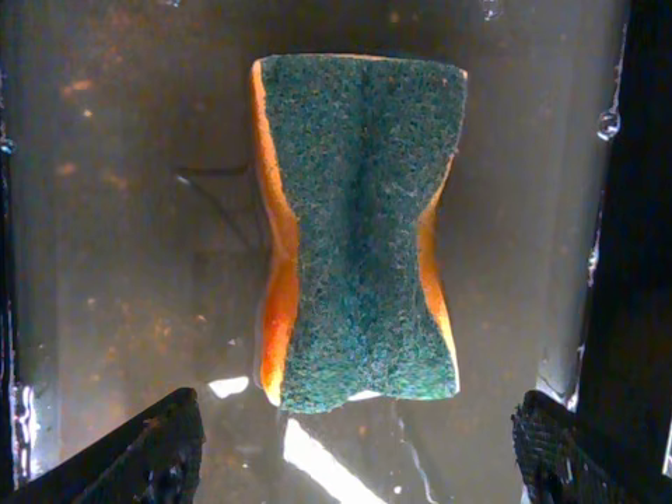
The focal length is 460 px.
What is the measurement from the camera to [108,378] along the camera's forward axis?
0.14 metres

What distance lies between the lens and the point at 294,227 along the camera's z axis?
0.11 metres

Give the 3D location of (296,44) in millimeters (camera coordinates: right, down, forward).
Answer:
(-11, -58, 127)

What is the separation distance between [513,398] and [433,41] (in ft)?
0.38

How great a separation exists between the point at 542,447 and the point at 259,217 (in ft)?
0.30

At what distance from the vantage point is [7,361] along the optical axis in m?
0.13

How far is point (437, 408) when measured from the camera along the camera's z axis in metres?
0.15

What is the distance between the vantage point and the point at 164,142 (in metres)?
0.13

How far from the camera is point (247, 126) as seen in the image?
12.9cm

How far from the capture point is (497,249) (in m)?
0.14

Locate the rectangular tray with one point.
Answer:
(104, 210)

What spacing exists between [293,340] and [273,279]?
2.0cm

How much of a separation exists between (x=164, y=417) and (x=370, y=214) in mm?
62

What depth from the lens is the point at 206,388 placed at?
14.1cm

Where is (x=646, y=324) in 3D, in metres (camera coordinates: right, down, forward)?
(0.089, 0.021, 0.125)
